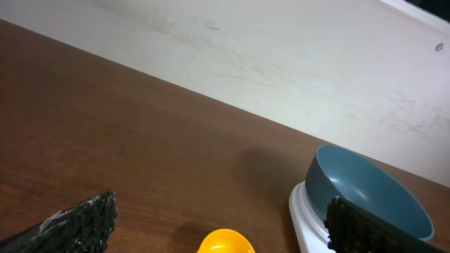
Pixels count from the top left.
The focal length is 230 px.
Is the bowl at (365,184) found on the right side of the jaws from the camera's view? Reply YES or NO. YES
Q: in the end effector's frame, how should the end effector translate to align with the scale at (302,214)? Give it in cm. Roughly is fine. 11 centimeters right and 19 centimeters down
how much further does the gripper need to advance to be level with the scale at (302,214)
Give it in cm. Roughly is fine. 17 centimeters
what is distance of the bowl at (365,184) to the camera
Give it in cm. Roughly is fine. 39 centimeters
